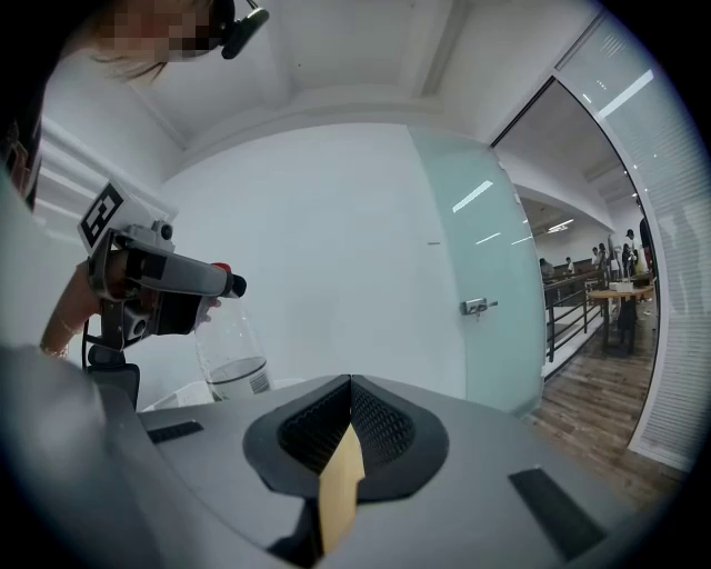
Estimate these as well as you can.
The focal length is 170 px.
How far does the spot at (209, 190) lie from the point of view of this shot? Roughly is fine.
roughly 89 centimetres
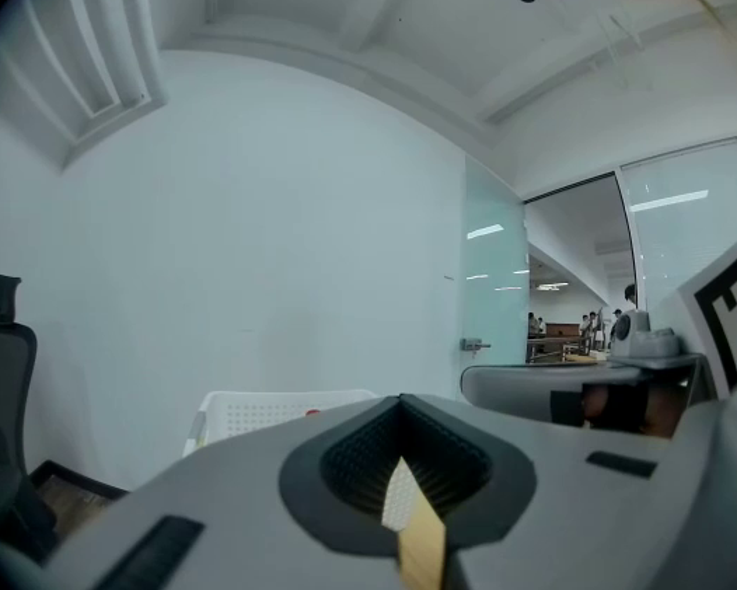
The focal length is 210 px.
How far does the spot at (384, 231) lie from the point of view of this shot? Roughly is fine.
roughly 108 centimetres
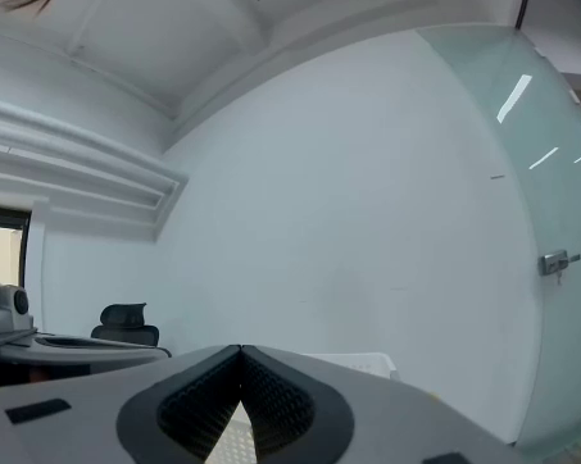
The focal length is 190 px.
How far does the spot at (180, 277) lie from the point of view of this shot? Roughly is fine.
roughly 125 centimetres
